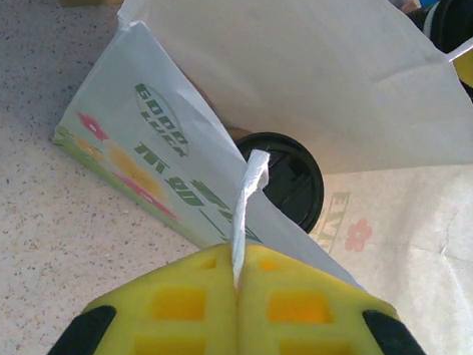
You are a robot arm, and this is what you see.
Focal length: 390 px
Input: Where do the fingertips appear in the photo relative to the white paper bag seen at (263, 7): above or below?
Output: below
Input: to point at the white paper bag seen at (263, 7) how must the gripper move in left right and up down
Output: right 1 inch, up 1 inch
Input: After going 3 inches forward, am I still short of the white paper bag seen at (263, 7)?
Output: yes
